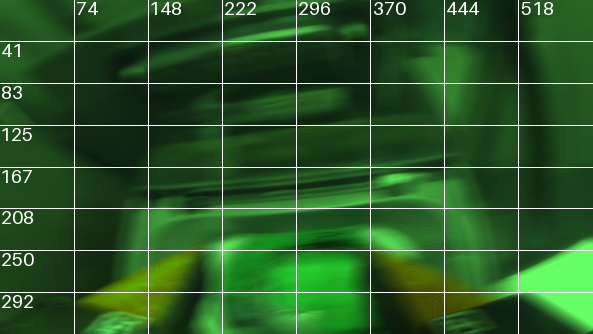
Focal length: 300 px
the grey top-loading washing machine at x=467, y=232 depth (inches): 10.9
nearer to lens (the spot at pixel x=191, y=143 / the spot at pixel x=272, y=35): spot at pixel x=272, y=35
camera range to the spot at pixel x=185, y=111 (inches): 8.7
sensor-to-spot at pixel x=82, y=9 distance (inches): 21.1
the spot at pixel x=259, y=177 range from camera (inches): 12.3
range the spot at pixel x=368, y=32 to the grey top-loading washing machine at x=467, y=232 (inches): 9.8
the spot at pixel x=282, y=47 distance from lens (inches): 6.9
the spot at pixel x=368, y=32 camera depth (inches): 6.6
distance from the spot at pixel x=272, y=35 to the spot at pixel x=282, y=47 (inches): 0.4
